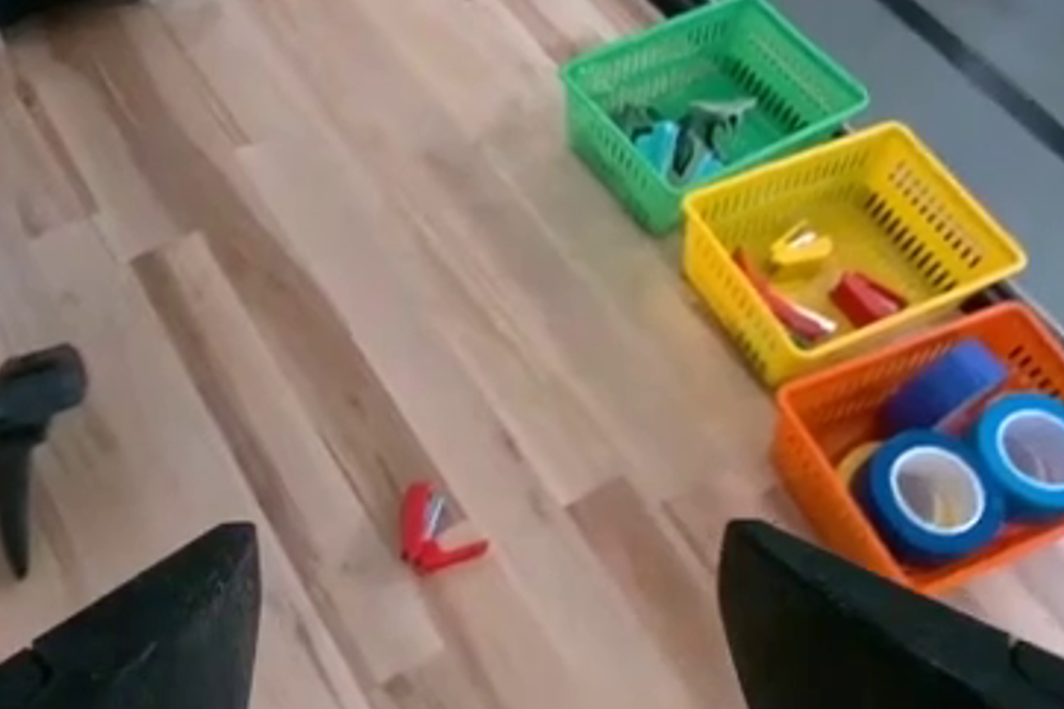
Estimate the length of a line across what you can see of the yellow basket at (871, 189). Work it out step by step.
Physical size: about 15.9 cm
Edge pixels: (707, 301), (966, 190)
Size in pixels = sqrt((966 - 707)^2 + (301 - 190)^2) = 282 px
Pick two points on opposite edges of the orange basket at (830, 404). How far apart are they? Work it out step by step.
Physical size: about 11.4 cm
Edge pixels: (913, 338), (1010, 559)
Size in pixels = sqrt((1010 - 913)^2 + (559 - 338)^2) = 241 px
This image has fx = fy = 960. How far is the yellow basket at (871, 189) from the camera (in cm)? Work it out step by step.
Depth = focal length * physical size / size in pixels = 960 * 15.9 / 282 = 54.1 cm
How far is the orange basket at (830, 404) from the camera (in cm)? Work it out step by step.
Depth = focal length * physical size / size in pixels = 960 * 11.4 / 241 = 45.4 cm
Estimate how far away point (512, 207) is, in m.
0.580
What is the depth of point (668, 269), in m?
0.561
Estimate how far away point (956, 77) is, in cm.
188.2
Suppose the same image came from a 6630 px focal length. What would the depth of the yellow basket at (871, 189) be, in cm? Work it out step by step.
Depth = focal length * physical size / size in pixels = 6630 * 15.9 / 282 = 373.8 cm
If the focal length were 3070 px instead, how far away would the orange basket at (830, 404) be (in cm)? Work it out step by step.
Depth = focal length * physical size / size in pixels = 3070 * 11.4 / 241 = 145.2 cm
